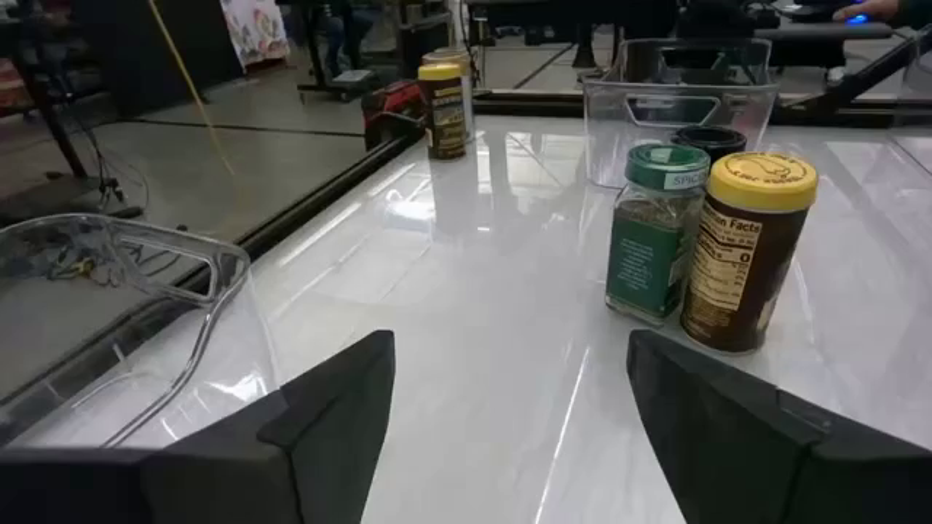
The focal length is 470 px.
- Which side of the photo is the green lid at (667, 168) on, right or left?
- right
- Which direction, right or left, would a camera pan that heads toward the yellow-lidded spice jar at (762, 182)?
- right
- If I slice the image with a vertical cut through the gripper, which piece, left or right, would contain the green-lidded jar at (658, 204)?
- right
